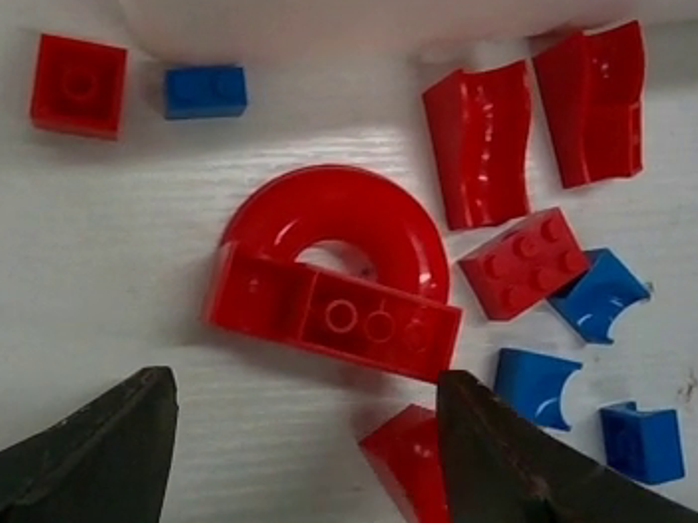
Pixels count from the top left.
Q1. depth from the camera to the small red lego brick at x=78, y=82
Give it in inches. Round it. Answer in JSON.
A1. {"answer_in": 6}

